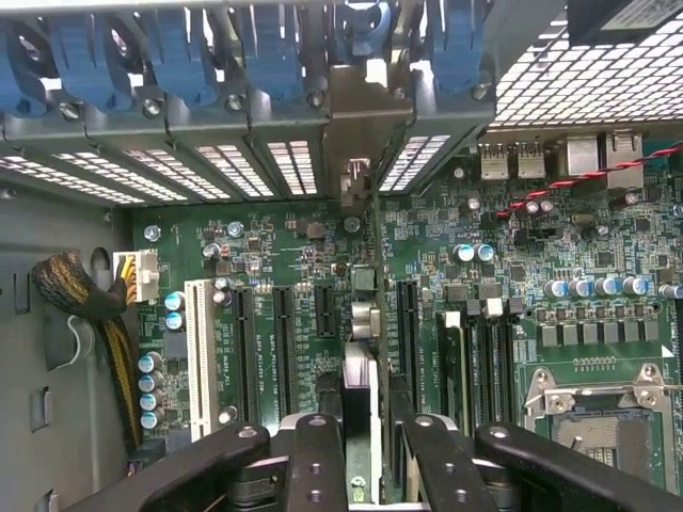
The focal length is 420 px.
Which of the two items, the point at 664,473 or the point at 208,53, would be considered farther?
the point at 664,473

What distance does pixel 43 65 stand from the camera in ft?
0.325

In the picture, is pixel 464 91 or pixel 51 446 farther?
pixel 51 446

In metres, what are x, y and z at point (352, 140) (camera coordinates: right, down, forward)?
(0.004, -0.035, 0.121)

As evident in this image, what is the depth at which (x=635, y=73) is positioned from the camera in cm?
13.3

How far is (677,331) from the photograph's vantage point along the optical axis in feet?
0.705

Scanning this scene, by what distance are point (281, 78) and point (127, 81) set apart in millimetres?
37

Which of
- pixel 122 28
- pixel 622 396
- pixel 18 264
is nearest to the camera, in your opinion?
pixel 122 28

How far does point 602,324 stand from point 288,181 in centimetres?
17.2

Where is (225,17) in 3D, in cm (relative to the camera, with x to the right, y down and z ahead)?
(-2.5, -5.4, 9.2)

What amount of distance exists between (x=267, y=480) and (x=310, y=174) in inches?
4.15

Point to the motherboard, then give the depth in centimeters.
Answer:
[267,245], 21.3 centimeters

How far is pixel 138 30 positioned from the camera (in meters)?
0.092

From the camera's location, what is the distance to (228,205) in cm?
21.3

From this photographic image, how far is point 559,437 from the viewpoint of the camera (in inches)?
8.29

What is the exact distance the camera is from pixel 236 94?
0.338ft

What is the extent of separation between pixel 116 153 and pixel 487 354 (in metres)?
0.183

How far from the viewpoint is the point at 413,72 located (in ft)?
0.342

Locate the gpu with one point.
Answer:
[364, 320]
